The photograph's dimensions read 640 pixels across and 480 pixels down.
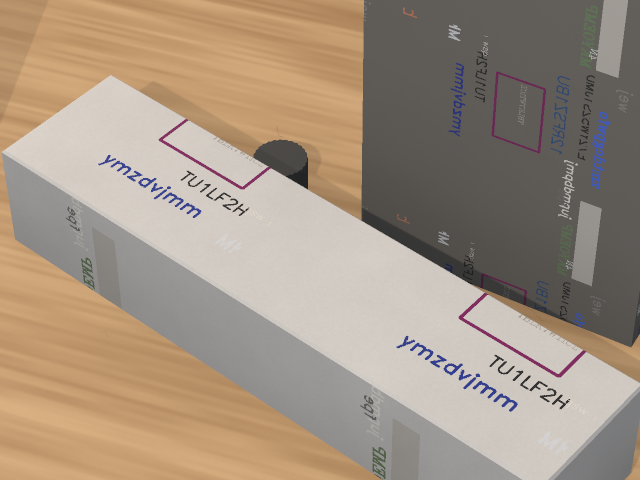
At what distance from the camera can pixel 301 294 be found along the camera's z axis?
571 millimetres

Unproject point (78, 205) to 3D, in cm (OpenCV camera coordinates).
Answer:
(-7.1, -1.0, 60.1)

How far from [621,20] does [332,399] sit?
131 millimetres

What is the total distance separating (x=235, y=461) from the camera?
578mm

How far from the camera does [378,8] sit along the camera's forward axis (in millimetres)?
572

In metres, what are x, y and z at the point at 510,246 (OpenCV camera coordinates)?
(0.057, 0.002, 0.606)

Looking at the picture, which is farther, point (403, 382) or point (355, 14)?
point (355, 14)

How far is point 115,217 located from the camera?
593 millimetres

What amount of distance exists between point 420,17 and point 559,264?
0.289ft

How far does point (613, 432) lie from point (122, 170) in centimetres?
16.7

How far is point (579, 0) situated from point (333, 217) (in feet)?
0.342

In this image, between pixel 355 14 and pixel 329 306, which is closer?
pixel 329 306

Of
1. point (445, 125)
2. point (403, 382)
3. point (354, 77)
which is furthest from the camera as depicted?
point (354, 77)

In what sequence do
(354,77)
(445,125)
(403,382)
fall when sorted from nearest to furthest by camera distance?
1. (403,382)
2. (445,125)
3. (354,77)

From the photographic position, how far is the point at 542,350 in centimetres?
55.5

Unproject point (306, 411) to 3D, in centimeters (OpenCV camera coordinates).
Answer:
(-0.4, 4.9, 57.9)

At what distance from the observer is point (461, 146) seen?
59.0 centimetres

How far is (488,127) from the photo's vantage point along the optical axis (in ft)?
1.900

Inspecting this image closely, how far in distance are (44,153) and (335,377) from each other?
0.121m

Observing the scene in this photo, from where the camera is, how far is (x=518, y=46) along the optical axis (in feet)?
1.816

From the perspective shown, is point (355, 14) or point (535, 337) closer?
point (535, 337)

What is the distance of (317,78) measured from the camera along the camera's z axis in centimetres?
69.7

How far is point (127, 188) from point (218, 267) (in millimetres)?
43
